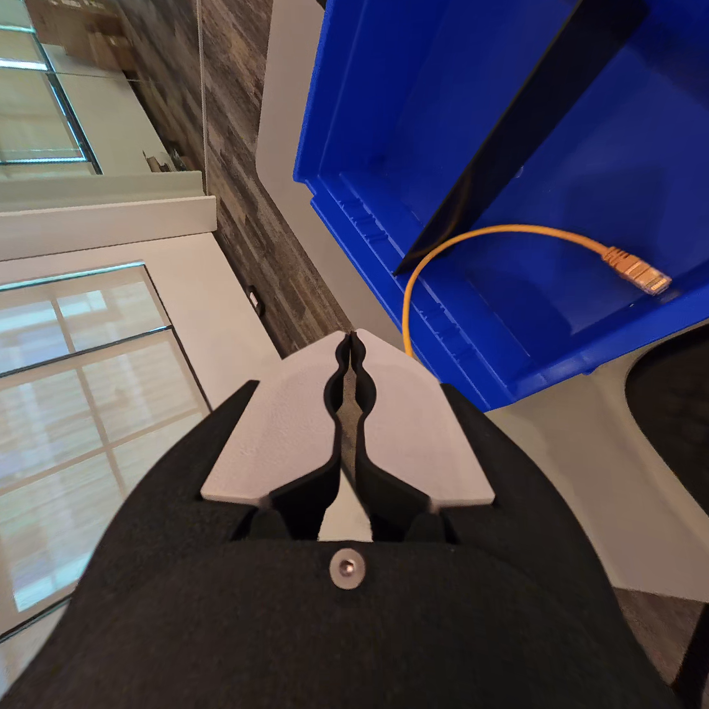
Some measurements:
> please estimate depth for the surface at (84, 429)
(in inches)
85.5
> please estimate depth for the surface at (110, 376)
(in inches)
93.4
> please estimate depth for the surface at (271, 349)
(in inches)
113.3
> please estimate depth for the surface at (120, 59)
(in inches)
136.0
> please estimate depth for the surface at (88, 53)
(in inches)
137.0
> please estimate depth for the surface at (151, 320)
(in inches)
105.2
